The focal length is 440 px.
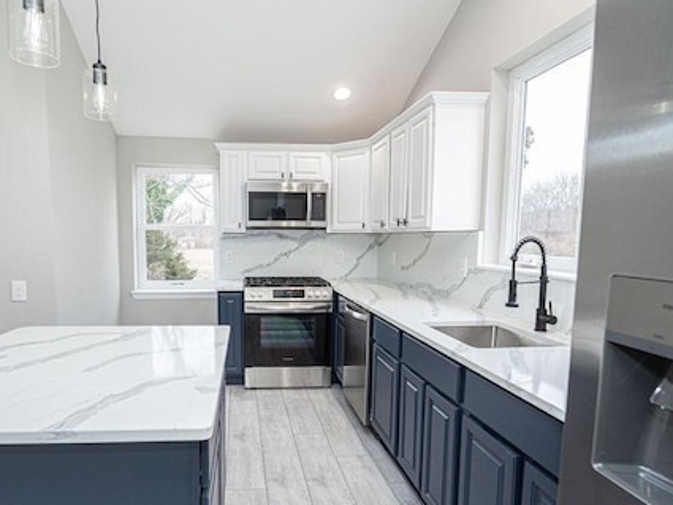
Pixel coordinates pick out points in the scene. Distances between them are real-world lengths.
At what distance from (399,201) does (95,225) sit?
7.88 feet

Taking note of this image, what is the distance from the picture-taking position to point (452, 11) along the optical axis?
135 inches

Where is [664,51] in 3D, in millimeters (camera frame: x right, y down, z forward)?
(507, -312, 807)

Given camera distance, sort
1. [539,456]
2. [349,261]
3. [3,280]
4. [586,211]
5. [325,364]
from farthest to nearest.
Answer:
[349,261]
[325,364]
[3,280]
[539,456]
[586,211]

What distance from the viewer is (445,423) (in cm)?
188

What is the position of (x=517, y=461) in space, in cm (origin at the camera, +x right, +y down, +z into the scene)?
(55, 65, 141)

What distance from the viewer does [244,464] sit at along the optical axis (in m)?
2.45

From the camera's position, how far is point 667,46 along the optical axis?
80cm

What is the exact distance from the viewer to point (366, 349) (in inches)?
115

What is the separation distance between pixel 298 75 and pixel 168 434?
3426 millimetres

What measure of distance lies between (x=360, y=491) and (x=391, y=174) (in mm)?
2144

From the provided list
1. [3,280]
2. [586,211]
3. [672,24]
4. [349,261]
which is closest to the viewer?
[672,24]

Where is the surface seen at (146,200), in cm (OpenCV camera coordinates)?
(-196, -53, 436)

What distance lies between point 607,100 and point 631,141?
105 millimetres

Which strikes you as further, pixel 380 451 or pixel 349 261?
pixel 349 261

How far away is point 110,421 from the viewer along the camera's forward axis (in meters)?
0.97

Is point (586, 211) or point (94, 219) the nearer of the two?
point (586, 211)

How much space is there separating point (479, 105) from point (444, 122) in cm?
23

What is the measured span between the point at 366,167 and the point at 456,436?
258 centimetres

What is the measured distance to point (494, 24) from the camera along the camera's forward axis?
290cm

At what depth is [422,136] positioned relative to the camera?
9.68ft

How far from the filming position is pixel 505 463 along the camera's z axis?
146 centimetres

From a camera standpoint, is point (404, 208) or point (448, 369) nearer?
point (448, 369)
